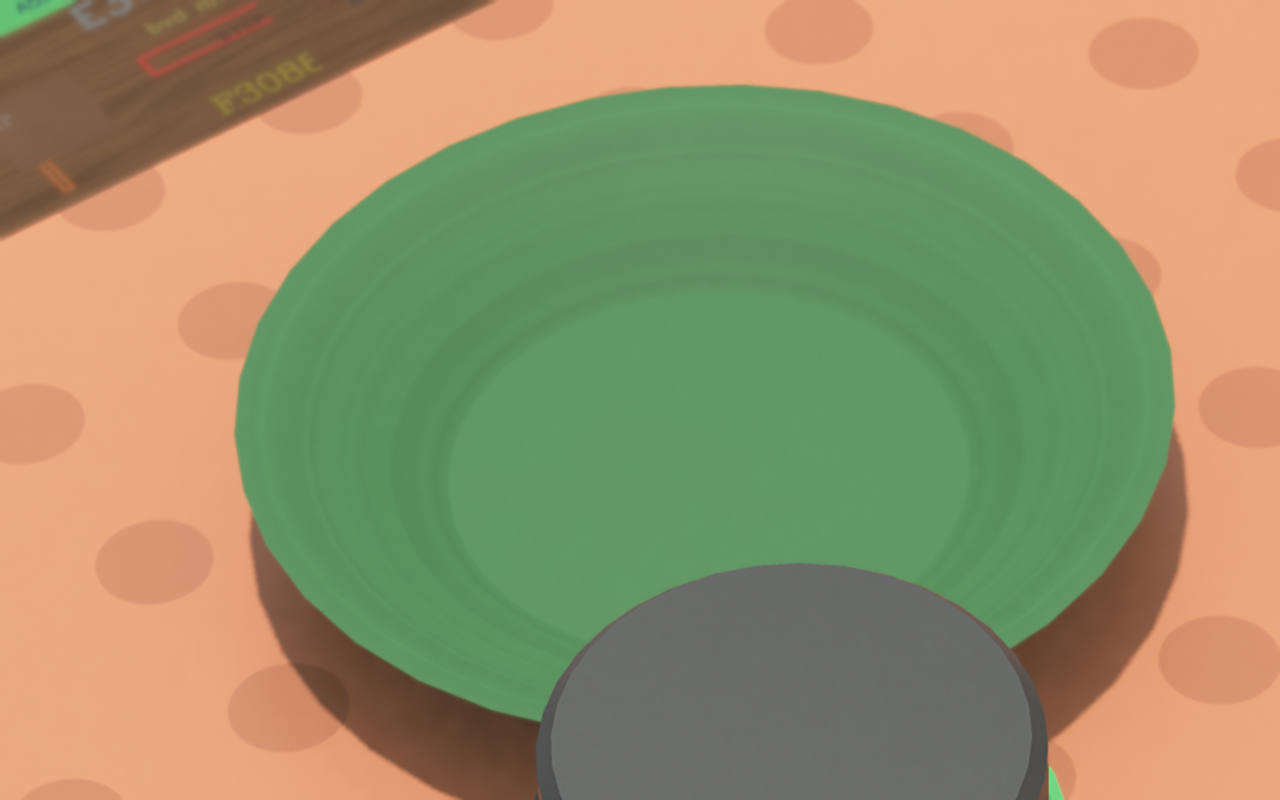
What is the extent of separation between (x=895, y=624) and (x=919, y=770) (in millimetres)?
25

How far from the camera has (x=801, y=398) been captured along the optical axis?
96.9cm

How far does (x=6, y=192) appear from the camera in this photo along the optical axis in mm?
2415

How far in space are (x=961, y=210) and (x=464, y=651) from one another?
12.6 cm

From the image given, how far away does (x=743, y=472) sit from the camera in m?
0.96

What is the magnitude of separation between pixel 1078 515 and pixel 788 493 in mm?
51

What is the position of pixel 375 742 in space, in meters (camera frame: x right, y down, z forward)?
(-0.041, 0.054, 0.924)

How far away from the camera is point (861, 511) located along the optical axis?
950 millimetres

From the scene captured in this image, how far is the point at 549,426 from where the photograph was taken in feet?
3.17

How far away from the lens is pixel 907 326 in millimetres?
978

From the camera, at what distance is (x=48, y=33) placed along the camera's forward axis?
248.7 centimetres

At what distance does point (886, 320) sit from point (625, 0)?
102 mm

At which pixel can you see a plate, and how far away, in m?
(696, 378), 0.974 m

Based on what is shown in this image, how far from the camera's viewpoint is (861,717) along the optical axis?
2.397ft

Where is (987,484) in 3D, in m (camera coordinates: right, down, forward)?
(0.056, 0.014, 0.950)

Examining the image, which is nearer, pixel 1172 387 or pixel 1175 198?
pixel 1172 387

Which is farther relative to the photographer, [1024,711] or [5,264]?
[5,264]

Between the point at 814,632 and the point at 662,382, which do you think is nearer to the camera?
the point at 814,632
